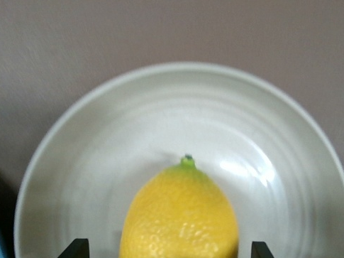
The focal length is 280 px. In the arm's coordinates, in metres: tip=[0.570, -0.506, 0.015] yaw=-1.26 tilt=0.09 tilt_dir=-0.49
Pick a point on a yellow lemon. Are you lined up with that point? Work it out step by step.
Yellow lemon: pixel (179, 240)
Where the gripper would land: (170, 254)
Offset right in the image: about 0.004 m
Offset up in the image: about 0.022 m
Image right, in the arm's axes = (cos(yaw), sin(yaw)) = (cos(-1.26), sin(-1.26)) = (0.306, -0.952)
Image up, in the arm's axes = (-sin(yaw), cos(yaw)) = (0.952, 0.306)
Move = offset right * image right + offset up * image up = 0.004 * (0.306, -0.952) + 0.022 * (0.952, 0.306) = (0.022, 0.003) m
Target = tip + move = (0.570, -0.506) + (0.022, 0.003) = (0.592, -0.503) m
Distance to move = sqrt(0.022^2 + 0.003^2) = 0.022 m
Lined up (within 0.02 m)? 0.022 >= 0.02, so no
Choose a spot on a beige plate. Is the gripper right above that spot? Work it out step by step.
Beige plate: pixel (278, 155)
Where the gripper would land: (170, 254)
Offset right in the image: about 0.067 m
Offset up in the image: about 0.058 m
Image right, in the arm's axes = (cos(yaw), sin(yaw)) = (cos(-1.26), sin(-1.26)) = (0.306, -0.952)
Image up, in the arm's axes = (-sin(yaw), cos(yaw)) = (0.952, 0.306)
Move = offset right * image right + offset up * image up = 0.067 * (0.306, -0.952) + 0.058 * (0.952, 0.306) = (0.076, -0.046) m
Target = tip + move = (0.570, -0.506) + (0.076, -0.046) = (0.646, -0.552) m
Distance to move = sqrt(0.076^2 + (-0.046)^2) = 0.089 m
Lined up (within 0.02 m)? 0.089 >= 0.02, so no
